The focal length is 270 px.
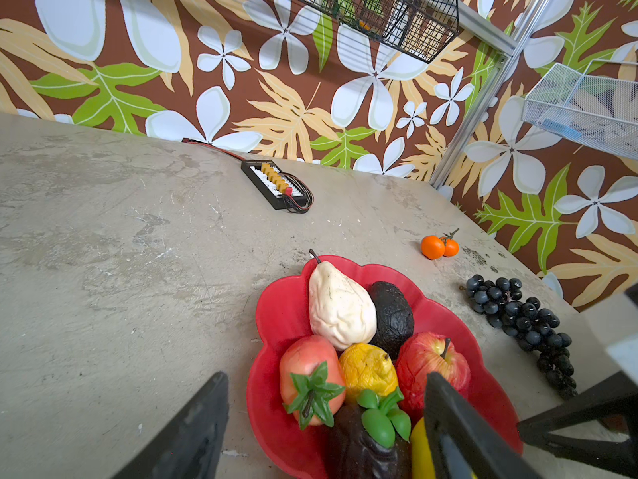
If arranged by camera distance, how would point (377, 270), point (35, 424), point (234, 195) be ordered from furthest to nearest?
point (234, 195) > point (377, 270) > point (35, 424)

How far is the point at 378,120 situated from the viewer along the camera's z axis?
2.357 feet

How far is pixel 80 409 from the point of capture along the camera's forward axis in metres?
0.197

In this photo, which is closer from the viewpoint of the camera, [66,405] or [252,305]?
[66,405]

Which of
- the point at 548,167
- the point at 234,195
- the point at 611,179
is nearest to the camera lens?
the point at 234,195

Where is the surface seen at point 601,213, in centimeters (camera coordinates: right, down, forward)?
(61.8, -5.3, 56.5)

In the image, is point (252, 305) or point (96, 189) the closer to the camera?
point (252, 305)

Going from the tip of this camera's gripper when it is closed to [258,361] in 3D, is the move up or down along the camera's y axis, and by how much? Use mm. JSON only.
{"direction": "down", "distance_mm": 36}

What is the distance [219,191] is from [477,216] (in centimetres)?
75.0

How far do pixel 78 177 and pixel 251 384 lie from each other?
373 millimetres

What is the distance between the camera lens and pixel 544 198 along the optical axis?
0.659m

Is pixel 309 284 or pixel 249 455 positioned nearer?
pixel 249 455

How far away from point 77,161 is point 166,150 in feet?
0.432

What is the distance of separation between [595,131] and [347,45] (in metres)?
0.522

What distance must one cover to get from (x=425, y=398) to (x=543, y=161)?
0.813 meters

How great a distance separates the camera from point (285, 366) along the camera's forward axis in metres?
0.213

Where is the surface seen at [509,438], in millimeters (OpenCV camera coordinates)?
(162, 158, 225)

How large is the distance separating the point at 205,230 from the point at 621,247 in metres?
0.802

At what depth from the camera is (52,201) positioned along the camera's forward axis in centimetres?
32.7

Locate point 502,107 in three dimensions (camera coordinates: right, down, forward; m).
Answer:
(0.527, -0.353, 0.751)

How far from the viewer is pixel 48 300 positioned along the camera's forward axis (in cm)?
24.4

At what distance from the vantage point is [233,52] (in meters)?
0.519

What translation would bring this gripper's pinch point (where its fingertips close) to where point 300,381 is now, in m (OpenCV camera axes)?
(-0.016, 0.047, 0.104)

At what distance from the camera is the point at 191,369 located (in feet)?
0.781

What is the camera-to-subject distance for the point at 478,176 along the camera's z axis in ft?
2.669

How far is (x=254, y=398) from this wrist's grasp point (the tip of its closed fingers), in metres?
0.117

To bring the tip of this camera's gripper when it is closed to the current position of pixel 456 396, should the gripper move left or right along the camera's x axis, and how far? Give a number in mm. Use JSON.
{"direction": "right", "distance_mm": 39}
